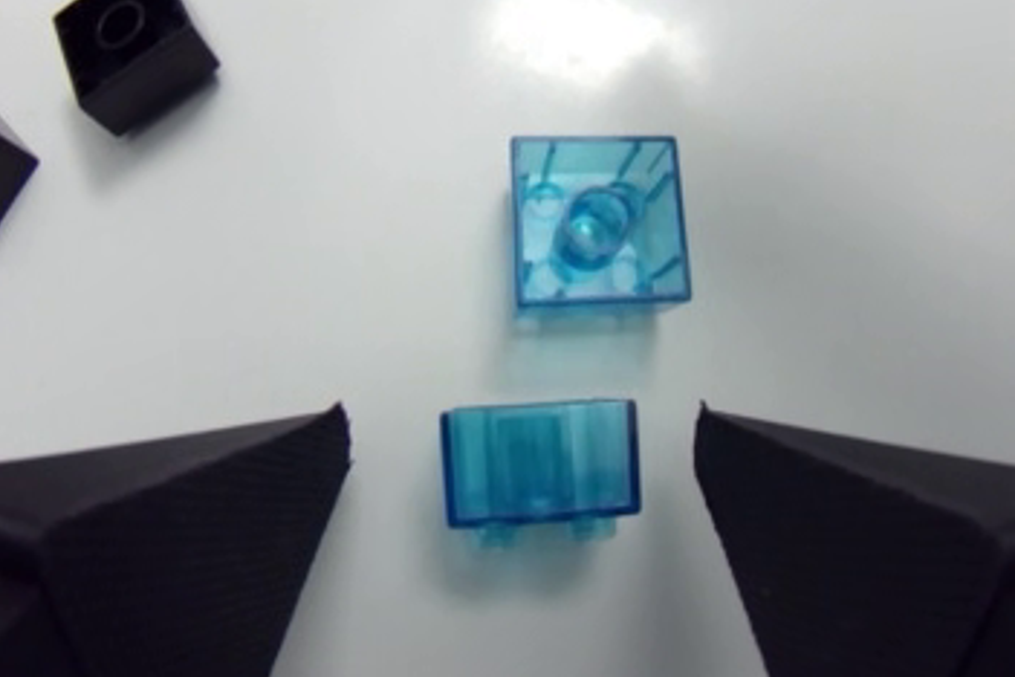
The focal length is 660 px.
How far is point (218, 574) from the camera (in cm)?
6.5
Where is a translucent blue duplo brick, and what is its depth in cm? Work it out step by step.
Position in the image: (600, 230)
Edge pixels: (513, 224), (683, 218)
Span in the image = sqrt((683 - 513)^2 + (224 - 218)^2) = 170 px
Real span ≈ 3.1 cm
Depth = focal length * real span / span in the image = 660 * 3.1 / 170 = 12.0 cm
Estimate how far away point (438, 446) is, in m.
0.129
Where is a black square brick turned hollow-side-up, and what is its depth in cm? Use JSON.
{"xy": [137, 56], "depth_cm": 11.9}
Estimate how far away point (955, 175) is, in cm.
14.8
